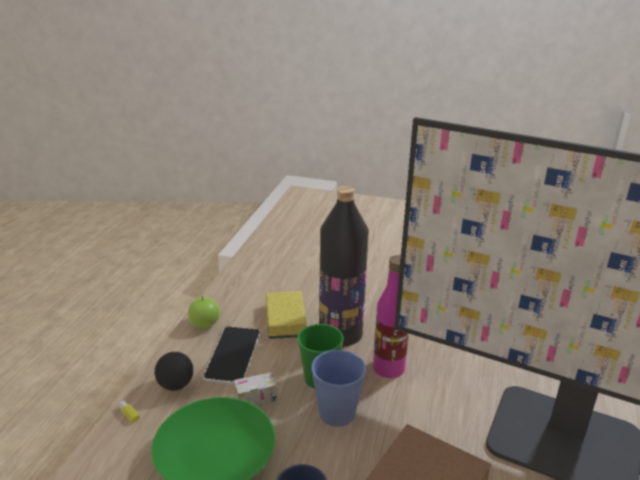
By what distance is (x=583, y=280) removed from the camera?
0.840 meters

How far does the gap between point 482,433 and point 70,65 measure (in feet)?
9.702

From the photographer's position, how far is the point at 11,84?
3.227 metres

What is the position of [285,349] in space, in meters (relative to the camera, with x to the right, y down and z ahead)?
(-0.066, 0.209, 1.165)

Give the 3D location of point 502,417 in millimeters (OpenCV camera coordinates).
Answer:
(300, 292, 1005)

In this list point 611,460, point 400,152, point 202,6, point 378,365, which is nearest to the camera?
point 611,460

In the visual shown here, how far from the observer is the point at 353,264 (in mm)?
1087

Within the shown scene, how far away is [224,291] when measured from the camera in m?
1.334

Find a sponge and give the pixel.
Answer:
(285, 314)

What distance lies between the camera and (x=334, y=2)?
3.040 meters

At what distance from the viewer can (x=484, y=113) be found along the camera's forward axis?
3.322 meters

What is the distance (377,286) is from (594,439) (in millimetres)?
541

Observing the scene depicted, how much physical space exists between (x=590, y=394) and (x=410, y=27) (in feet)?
8.342

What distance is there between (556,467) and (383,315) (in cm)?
34.9

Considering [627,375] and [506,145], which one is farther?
[627,375]

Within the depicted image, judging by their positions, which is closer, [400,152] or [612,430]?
[612,430]

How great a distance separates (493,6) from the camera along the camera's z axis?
3054mm

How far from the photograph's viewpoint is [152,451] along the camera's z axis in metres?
0.903

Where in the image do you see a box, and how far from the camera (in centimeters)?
[256,389], 101.7 centimeters
